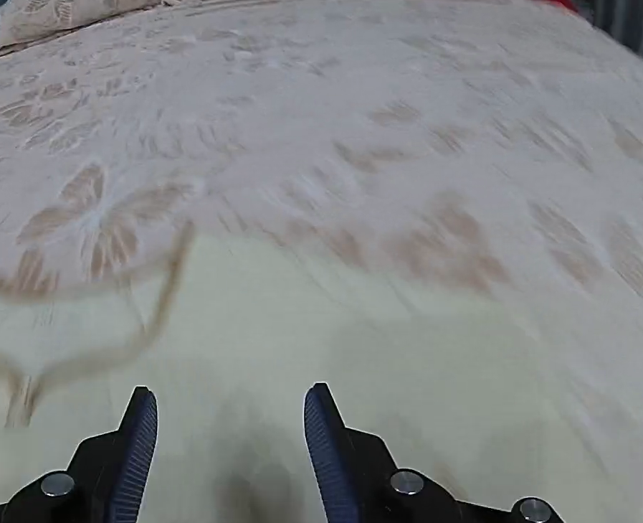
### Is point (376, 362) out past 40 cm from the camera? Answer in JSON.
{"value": false}

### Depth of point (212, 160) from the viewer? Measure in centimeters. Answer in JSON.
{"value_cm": 36.3}

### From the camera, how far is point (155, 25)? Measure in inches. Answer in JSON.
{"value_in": 29.8}

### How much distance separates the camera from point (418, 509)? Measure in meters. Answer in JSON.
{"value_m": 0.070}

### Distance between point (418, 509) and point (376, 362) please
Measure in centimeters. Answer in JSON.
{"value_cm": 15.4}

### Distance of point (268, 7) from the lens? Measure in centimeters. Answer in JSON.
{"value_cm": 79.6}

